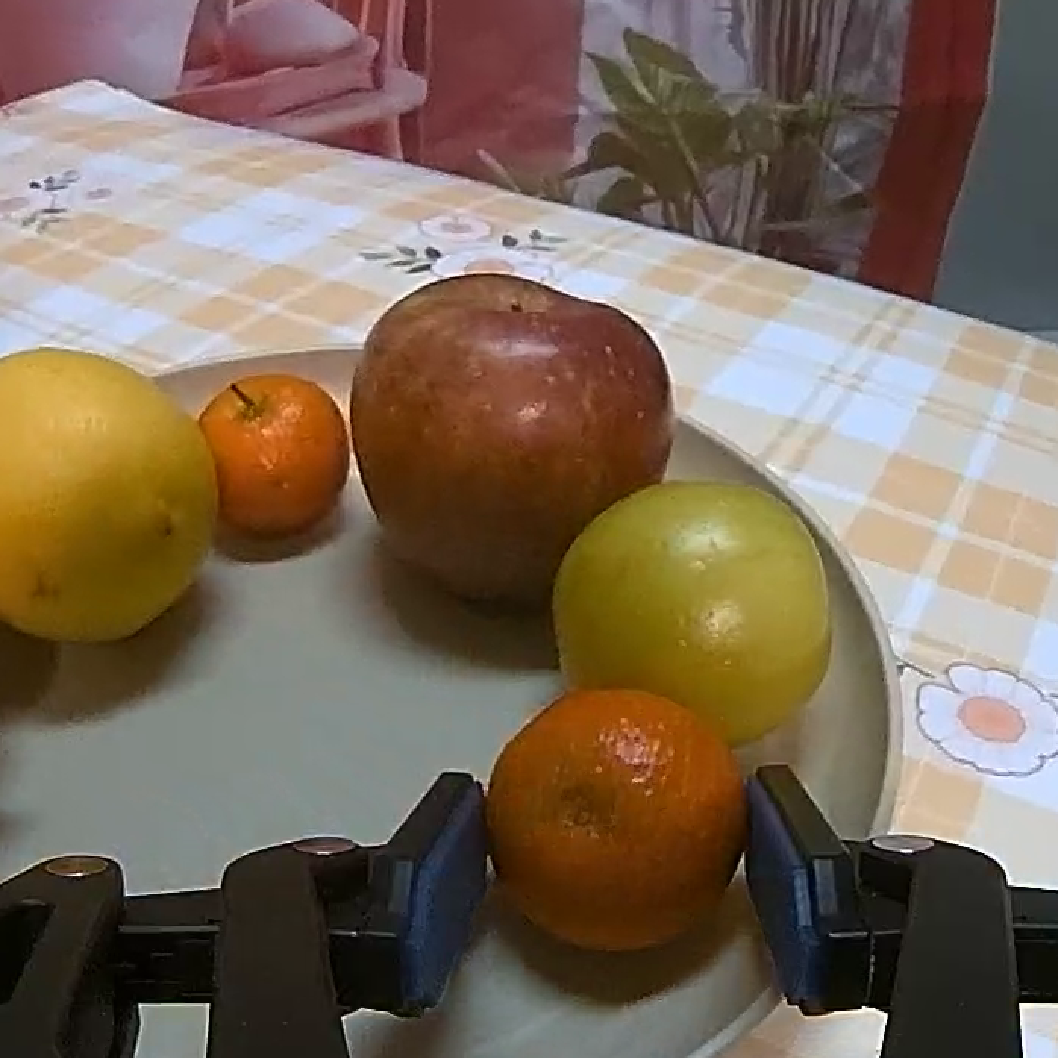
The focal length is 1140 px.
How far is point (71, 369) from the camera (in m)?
0.192
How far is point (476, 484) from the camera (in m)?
0.196
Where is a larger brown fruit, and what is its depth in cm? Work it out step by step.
Location: (505, 403)
Endpoints: (387, 539), (606, 306)
Apparent size = √((606 - 387)² + (539 - 306)²) = 320 px
Physical size ≈ 6.0 cm
Distance = focal length · physical size / apparent size = 1140 · 6.0 / 320 = 21.4 cm
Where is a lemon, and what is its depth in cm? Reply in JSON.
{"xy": [67, 485], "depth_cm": 17.7}
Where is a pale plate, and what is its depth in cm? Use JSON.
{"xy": [311, 684], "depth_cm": 20.5}
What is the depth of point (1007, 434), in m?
0.305
